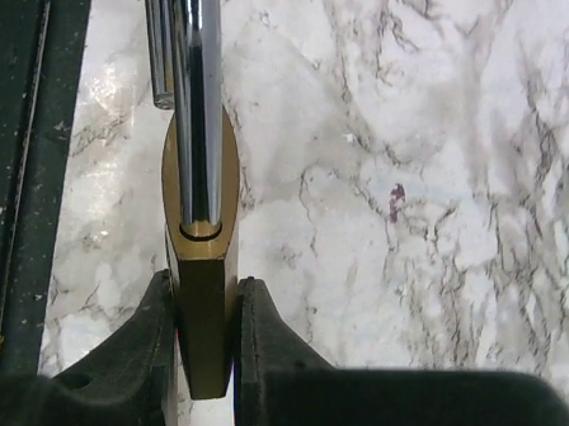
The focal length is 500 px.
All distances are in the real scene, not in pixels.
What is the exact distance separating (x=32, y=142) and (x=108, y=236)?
78 millimetres

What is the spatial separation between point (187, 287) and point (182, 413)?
0.025m

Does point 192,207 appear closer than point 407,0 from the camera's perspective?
Yes

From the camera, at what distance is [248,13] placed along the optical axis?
0.329 meters

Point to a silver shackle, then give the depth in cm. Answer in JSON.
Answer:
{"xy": [192, 67], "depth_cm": 7.5}

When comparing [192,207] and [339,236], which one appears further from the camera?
[339,236]

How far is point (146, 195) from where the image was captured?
30.3cm

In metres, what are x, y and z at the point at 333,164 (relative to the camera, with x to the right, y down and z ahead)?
(0.030, -0.031, 0.321)

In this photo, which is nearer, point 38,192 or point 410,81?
point 38,192

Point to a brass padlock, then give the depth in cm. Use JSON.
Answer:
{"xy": [205, 334], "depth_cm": 10.5}

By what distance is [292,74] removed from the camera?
12.85 inches

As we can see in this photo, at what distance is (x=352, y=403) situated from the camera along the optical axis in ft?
0.111

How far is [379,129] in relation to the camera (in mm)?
329

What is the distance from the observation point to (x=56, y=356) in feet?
0.925

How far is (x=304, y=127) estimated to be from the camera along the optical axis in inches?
12.69

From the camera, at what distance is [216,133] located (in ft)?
0.271

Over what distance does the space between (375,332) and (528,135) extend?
6.55 inches

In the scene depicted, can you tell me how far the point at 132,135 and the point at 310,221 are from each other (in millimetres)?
124

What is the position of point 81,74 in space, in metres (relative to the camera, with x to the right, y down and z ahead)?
(-0.129, -0.089, 0.307)
